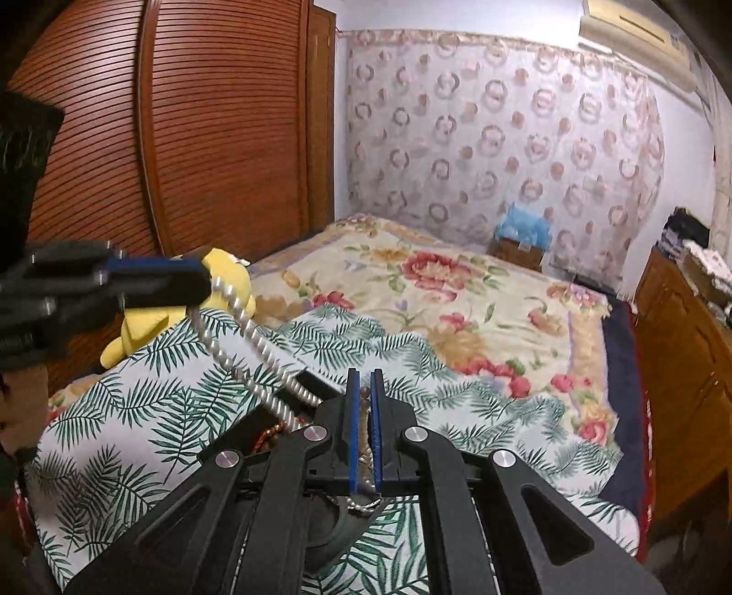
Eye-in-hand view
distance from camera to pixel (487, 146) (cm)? 148.3 cm.
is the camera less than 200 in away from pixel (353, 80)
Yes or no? Yes.
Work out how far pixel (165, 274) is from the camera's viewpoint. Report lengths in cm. 9.2 cm.
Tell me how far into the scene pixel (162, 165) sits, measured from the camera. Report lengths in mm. 604 mm.
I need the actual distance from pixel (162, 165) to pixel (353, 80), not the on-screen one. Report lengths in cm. 172.7 cm.
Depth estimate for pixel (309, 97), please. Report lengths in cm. 97.2 cm.
